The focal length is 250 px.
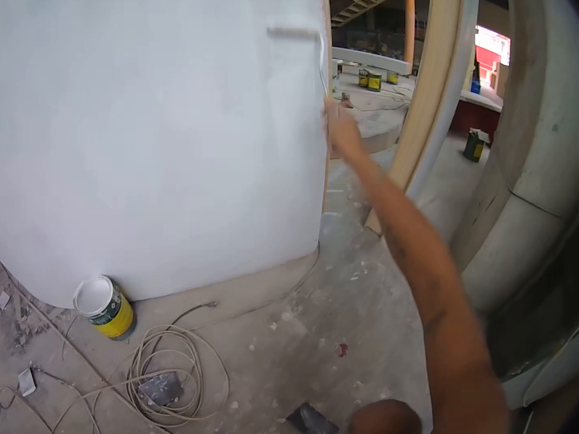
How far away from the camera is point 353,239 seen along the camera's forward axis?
1.02 m

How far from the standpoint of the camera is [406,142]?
0.73 metres

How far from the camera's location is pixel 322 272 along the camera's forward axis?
90.8 centimetres

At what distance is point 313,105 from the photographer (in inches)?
22.30

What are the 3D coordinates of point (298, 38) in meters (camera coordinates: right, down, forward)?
(0.034, -0.378, 0.431)

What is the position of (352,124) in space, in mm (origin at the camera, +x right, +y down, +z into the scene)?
(128, -178, 453)

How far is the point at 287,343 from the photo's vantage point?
0.72 metres

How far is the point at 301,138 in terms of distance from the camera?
2.086 feet

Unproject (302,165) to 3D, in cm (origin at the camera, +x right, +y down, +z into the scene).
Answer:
(3.8, -14.5, 69.1)

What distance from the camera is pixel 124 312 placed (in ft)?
2.09

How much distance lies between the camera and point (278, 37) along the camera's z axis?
416 mm

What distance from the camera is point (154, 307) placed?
76.4 cm
